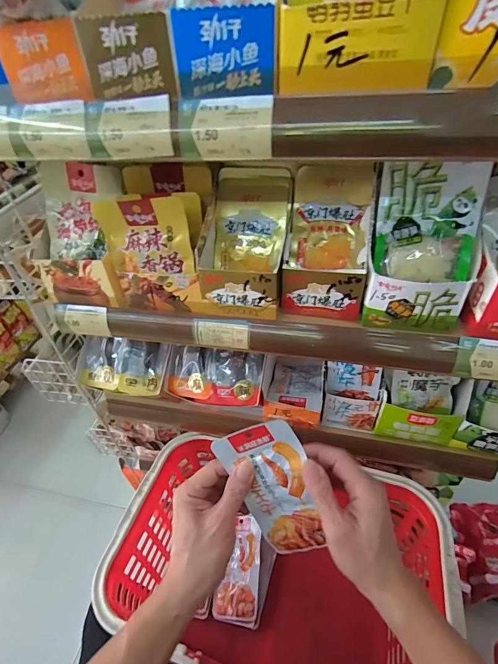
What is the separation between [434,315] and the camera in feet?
1.161

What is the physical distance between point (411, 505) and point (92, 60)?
639mm

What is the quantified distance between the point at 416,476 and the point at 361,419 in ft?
0.661

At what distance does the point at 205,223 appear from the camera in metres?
0.388

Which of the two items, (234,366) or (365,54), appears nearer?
(365,54)

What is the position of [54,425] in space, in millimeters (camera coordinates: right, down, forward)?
(-839, 405, 1495)

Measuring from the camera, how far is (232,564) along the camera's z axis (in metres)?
0.602

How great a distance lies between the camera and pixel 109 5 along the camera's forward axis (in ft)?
0.959

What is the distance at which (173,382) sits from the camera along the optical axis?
516 mm

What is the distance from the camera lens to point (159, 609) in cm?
28.7

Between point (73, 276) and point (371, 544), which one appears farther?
point (73, 276)

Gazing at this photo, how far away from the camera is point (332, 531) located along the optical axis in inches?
11.82

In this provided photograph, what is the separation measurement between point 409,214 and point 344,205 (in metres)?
0.071

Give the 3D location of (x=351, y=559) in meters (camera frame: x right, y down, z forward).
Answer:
(0.088, 0.194, 0.292)

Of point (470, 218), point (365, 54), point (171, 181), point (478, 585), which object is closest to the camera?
point (365, 54)

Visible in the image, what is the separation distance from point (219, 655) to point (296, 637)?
0.132 m

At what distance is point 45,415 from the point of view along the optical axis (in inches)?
59.56

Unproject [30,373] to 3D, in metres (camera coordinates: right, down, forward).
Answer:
(-0.358, 0.069, 0.573)

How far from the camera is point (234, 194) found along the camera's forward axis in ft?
1.336

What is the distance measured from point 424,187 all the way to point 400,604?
363 mm

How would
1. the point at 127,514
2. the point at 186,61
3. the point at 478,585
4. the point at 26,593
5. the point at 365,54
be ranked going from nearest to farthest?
the point at 365,54 → the point at 186,61 → the point at 127,514 → the point at 478,585 → the point at 26,593

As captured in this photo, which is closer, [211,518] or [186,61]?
[186,61]

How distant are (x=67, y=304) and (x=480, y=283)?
0.457 meters
